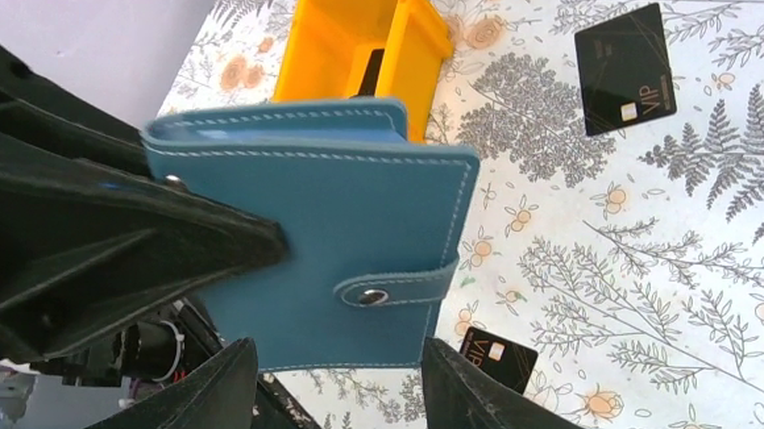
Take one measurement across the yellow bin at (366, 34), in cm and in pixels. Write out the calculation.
Real size ≈ 13.2 cm
Edge pixels: (295, 17), (443, 59)
Apparent size = √((443 − 295)² + (59 − 17)²) = 154 px
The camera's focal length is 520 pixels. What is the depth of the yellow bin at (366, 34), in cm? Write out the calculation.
Depth = focal length × real size / apparent size = 520 × 13.2 / 154 = 44.6 cm
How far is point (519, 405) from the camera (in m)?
0.095
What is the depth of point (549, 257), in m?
0.354
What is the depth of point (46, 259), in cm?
14.2
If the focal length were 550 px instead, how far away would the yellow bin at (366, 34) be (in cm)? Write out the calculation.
Depth = focal length × real size / apparent size = 550 × 13.2 / 154 = 47.1 cm
